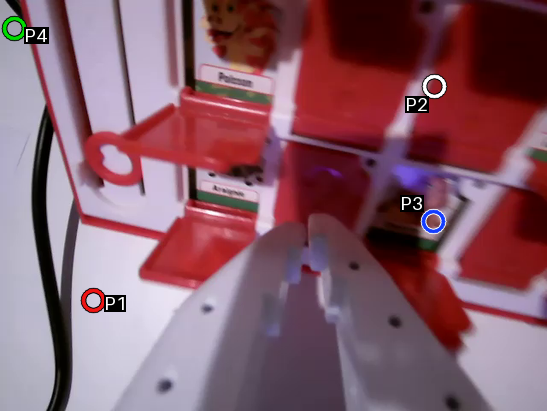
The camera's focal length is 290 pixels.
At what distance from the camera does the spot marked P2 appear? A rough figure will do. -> 72 millimeters
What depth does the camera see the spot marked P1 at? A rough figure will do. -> 120 millimeters
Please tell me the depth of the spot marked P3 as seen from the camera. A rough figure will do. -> 103 millimeters
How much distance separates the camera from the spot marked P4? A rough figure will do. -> 145 millimeters
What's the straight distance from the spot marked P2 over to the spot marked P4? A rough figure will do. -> 192 millimeters
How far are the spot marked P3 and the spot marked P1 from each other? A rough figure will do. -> 133 millimeters
